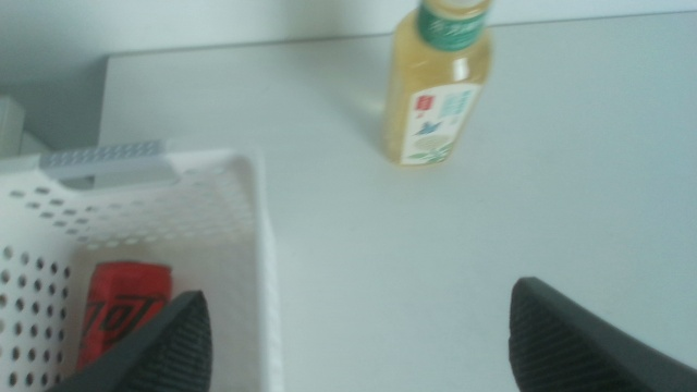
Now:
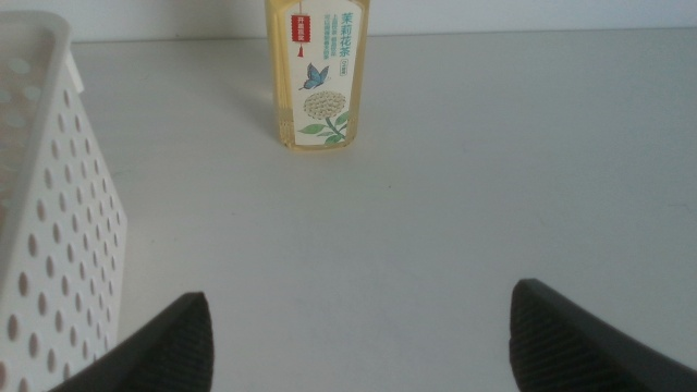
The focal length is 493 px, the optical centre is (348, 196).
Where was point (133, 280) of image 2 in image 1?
[285, 289]
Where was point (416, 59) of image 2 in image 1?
[510, 58]
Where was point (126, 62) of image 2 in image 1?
[245, 71]
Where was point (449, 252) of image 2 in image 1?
[533, 268]
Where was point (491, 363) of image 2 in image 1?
hidden
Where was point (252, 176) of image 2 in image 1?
[366, 194]
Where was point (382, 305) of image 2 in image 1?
[478, 315]
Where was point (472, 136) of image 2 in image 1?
[560, 149]
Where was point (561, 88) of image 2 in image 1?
[650, 91]
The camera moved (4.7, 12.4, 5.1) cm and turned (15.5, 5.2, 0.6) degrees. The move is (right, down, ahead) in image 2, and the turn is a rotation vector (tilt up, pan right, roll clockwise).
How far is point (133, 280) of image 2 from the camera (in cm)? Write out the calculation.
In image 1: (285, 289)
Lens distortion: small
With the camera's turn undone = (285, 289) rotated by (-15.5, -5.2, -0.6) degrees = (232, 443)
Parallax in y = 443 - 280 = 163 px
Pixels from centre = 443 - 196 = 247 px
Depth = (focal length · move down - pixels from centre · move ahead) / parallax = (493 · 12.4 - 247 · 5.1) / 163 = (6113.2 - 1259.7) / 163 = 4853.5 / 163 = 29.8 cm
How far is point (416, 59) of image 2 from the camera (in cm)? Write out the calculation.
In image 1: (510, 58)
Lens distortion: small
With the camera's turn undone = (510, 58) rotated by (-15.5, -5.2, -0.6) degrees = (456, 195)
Parallax in y = 195 - 59 = 136 px
Pixels from centre = 195 - 196 = -1 px
Depth = (focal length · move down - pixels from centre · move ahead) / parallax = (493 · 12.4 - (-1) · 5.1) / 136 = (6113.2 - (-5.1)) / 136 = 6118.3 / 136 = 45.0 cm
